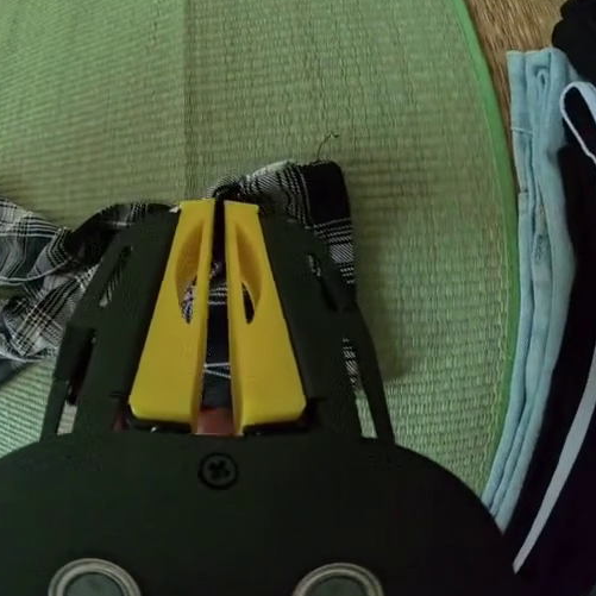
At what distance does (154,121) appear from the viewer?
0.197 metres

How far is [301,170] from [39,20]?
32.7 cm

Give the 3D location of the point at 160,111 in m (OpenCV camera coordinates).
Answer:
(-0.095, -0.130, 0.195)

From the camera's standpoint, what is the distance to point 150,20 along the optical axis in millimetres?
183

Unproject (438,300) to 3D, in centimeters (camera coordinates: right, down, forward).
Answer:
(8.7, 0.4, 20.3)

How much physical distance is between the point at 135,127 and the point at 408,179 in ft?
0.634

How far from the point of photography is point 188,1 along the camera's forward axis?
179 millimetres

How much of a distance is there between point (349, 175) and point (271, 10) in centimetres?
13.6

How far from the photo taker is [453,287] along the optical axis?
201 millimetres

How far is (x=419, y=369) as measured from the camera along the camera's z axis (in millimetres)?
210

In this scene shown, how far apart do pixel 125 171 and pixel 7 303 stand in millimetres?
164

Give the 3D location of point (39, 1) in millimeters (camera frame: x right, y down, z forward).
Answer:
(-262, -302, 181)

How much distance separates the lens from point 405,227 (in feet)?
0.650

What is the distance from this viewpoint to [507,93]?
182mm

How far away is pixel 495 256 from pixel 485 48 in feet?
0.472

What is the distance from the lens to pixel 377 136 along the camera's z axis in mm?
191

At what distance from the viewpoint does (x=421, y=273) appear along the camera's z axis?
201 mm

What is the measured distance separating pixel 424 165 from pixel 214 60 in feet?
0.525
